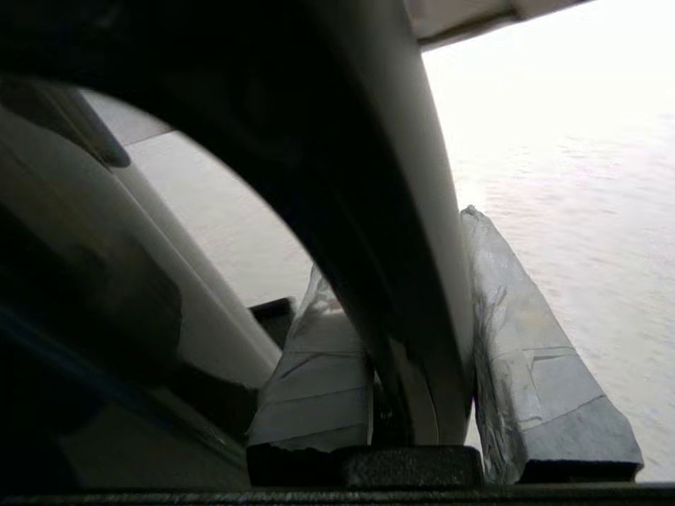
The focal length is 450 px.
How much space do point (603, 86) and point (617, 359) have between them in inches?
9.42

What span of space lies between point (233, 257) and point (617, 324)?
0.308 metres

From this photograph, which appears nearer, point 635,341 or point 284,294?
point 635,341

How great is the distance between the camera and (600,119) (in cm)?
35.0

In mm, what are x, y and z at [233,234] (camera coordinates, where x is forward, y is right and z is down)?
(429, -96, -17)

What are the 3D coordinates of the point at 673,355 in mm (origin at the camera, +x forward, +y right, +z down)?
(248, 199, 61)

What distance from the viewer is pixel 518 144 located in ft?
1.200

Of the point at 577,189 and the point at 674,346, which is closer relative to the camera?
the point at 674,346

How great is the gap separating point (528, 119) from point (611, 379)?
0.226 metres

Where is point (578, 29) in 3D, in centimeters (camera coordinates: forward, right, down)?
(40.9, 22.9, -21.3)

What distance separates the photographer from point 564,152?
1.134 feet

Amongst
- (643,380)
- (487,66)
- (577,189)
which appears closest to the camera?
(643,380)

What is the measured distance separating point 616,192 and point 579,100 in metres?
0.100

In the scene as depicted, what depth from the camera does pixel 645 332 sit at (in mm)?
260

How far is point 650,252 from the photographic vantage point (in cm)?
28.3

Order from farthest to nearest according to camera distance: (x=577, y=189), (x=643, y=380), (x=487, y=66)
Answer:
(x=487, y=66) > (x=577, y=189) > (x=643, y=380)

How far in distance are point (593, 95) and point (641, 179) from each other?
9.6 centimetres

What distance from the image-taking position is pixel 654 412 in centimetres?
23.8

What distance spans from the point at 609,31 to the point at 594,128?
122 millimetres

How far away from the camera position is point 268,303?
0.361 m

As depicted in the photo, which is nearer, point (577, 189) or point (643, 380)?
point (643, 380)

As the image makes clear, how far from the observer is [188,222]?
0.463m

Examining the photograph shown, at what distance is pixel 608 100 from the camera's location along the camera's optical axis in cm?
35.5
